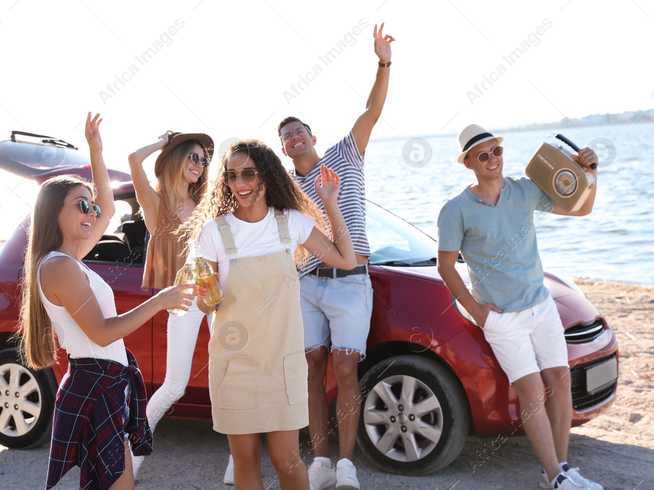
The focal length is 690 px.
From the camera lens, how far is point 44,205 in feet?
9.19

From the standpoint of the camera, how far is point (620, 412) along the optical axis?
5062mm

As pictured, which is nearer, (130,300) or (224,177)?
(224,177)

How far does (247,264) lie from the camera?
290 centimetres

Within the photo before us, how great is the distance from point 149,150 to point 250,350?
1.64 m

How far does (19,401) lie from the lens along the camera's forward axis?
471cm

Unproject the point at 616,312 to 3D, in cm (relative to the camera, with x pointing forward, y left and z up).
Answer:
(839, -351, -82)

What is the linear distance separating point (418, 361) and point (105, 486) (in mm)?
1887

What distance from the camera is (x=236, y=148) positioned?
3.03 metres

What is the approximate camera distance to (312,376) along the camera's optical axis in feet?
13.0

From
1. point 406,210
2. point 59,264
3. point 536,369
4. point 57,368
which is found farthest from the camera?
point 406,210

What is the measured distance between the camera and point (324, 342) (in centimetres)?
401

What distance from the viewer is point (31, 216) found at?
289 centimetres

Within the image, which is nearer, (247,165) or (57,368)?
(247,165)

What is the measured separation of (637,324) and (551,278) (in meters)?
3.73

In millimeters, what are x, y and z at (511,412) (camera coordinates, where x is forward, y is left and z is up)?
(3824, -1024, -930)

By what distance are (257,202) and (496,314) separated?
1566 mm

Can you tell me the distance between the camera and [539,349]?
12.7ft

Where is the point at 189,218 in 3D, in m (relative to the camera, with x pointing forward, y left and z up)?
(3.36, 0.67, 0.13)

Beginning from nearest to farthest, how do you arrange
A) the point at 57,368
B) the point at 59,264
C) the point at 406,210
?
the point at 59,264 < the point at 57,368 < the point at 406,210

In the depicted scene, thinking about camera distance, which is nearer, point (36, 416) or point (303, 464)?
point (303, 464)

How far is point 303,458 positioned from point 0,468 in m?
1.92

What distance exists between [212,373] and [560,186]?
2.21 meters
